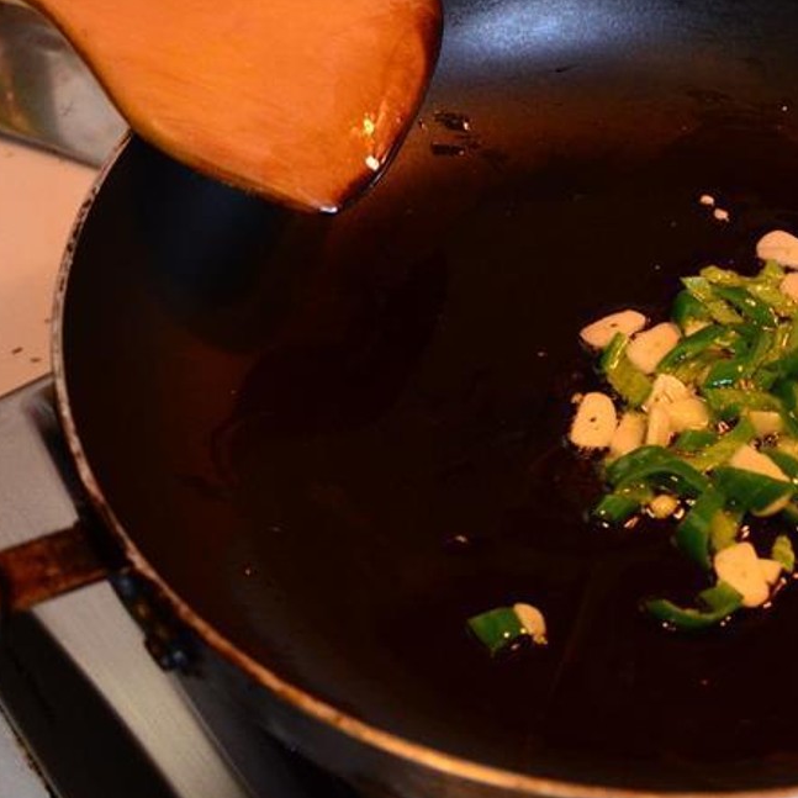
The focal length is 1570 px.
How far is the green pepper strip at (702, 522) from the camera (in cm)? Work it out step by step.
Endpoints: (708, 489), (703, 566)
Real span ≈ 3.0 cm
Apparent span = √((708 − 703)² + (566 − 489)²) = 77 px
Distance from the camera = focal length × real span ÷ apparent span = 1570 × 3.0 ÷ 77 = 61.2 cm
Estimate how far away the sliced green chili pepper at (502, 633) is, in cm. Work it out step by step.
Endpoints: (475, 640), (521, 617)
Real span ≈ 1.9 cm
Apparent span = √((521 − 475)² + (640 − 617)²) = 51 px
Distance from the camera = focal length × real span ÷ apparent span = 1570 × 1.9 ÷ 51 = 58.5 cm
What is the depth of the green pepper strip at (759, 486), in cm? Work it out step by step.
Endpoints: (713, 477), (790, 499)
Real span ≈ 3.2 cm
Apparent span = √((790 − 713)² + (499 − 477)²) = 80 px
Distance from the camera = focal length × real span ÷ apparent span = 1570 × 3.2 ÷ 80 = 62.8 cm
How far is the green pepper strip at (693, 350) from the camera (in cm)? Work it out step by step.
Endpoints: (657, 371), (736, 336)
Real span ≈ 3.8 cm
Apparent span = √((736 − 657)² + (371 − 336)²) = 86 px
Distance from the camera = focal length × real span ÷ apparent span = 1570 × 3.8 ÷ 86 = 69.4 cm
